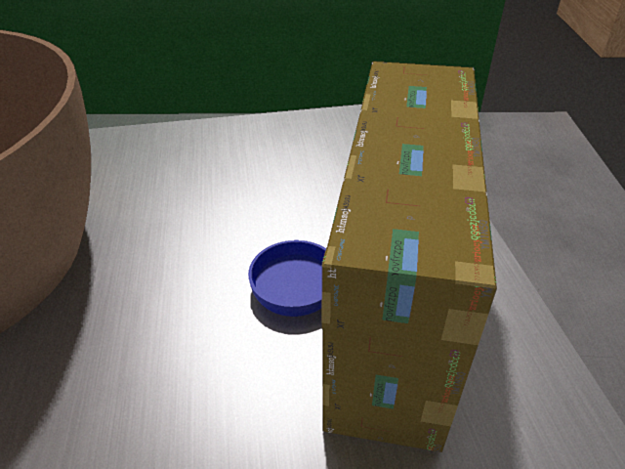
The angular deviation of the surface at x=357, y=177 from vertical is 90°.
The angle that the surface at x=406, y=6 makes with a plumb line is 0°.
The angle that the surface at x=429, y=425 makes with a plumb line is 0°.
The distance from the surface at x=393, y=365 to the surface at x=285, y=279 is 132mm.
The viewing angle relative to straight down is 48°.
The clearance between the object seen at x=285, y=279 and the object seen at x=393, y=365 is 5mm.
